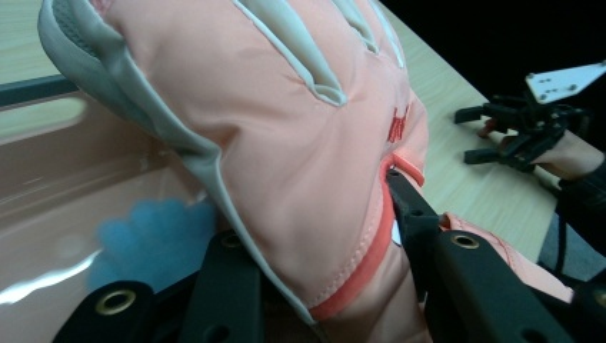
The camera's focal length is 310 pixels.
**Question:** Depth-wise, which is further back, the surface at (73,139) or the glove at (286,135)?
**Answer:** The surface at (73,139).

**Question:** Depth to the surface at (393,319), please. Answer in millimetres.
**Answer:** Approx. 75 millimetres.

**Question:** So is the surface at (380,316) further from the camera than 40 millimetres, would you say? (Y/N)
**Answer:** Y.

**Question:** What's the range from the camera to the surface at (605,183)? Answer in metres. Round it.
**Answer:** Approx. 0.42 metres.

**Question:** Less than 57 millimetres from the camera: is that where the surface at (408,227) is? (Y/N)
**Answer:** N.

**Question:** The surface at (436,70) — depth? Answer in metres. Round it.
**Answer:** Approx. 0.58 metres.

